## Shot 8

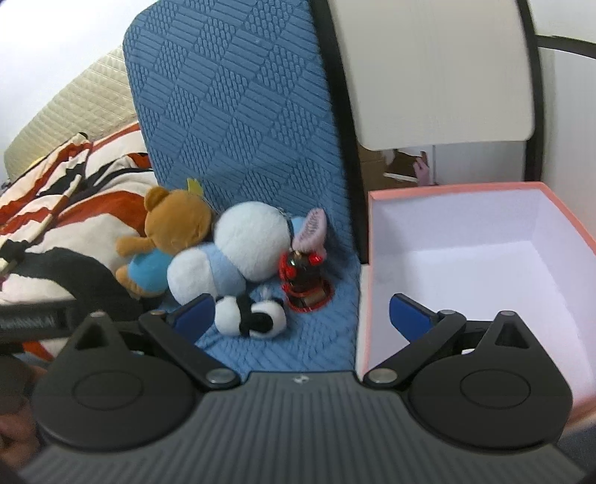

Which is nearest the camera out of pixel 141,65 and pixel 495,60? Pixel 495,60.
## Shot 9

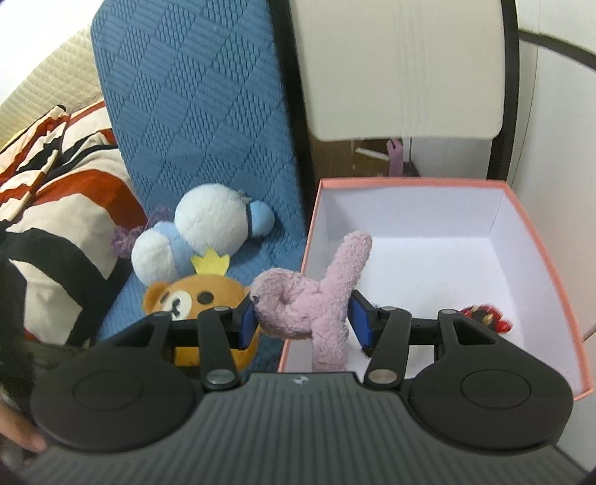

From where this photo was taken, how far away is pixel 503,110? About 29 cm.
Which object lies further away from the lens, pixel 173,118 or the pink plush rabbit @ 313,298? Pixel 173,118.
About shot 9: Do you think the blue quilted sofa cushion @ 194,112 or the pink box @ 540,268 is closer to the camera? The pink box.
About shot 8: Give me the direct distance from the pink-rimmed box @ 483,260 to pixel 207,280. About 43 cm.
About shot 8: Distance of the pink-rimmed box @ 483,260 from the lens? About 37 cm.
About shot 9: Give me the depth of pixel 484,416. About 4 cm.
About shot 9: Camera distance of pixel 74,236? About 39 cm.
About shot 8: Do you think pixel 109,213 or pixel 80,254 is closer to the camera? Pixel 80,254.
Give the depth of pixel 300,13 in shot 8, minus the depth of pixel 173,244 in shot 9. -13 cm.
